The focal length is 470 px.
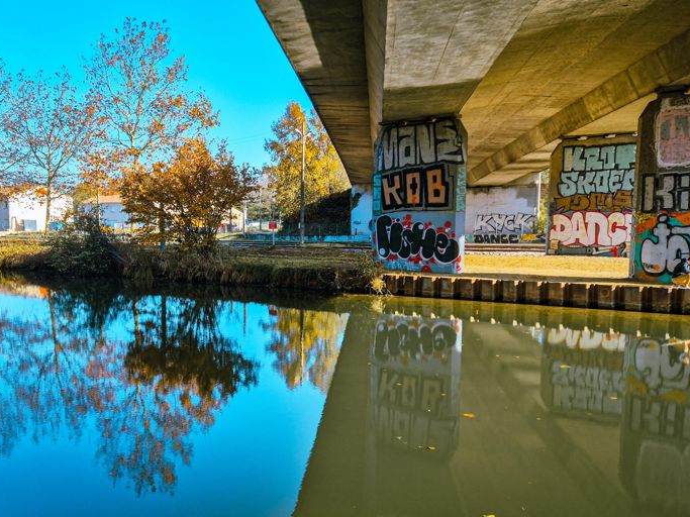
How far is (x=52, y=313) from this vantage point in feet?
41.7

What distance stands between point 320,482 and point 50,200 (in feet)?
102

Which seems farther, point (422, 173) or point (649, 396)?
point (422, 173)

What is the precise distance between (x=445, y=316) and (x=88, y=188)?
2571cm

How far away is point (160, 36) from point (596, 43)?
22.7 metres

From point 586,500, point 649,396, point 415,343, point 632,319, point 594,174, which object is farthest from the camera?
point 594,174

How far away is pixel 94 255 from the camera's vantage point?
20592mm

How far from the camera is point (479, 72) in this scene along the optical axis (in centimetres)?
1035

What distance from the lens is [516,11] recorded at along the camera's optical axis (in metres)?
7.31

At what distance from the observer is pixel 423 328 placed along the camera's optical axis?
404 inches

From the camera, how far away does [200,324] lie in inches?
440

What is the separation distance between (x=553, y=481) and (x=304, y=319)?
26.4 ft

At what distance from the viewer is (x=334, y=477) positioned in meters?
4.12

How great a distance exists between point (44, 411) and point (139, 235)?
51.9 feet

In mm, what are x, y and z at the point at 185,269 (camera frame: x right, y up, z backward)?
(-6245, -417, -18677)

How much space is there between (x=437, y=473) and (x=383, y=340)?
16.7 ft

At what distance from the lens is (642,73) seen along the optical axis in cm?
1190

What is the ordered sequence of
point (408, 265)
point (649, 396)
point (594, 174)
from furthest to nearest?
point (594, 174) > point (408, 265) > point (649, 396)

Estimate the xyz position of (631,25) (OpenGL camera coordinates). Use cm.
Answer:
(584, 474, -943)

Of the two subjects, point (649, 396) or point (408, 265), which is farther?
point (408, 265)

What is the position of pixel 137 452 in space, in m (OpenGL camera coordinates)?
(-2.02, -1.90, -4.67)

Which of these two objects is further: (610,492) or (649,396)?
(649,396)

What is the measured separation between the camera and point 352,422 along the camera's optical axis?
209 inches
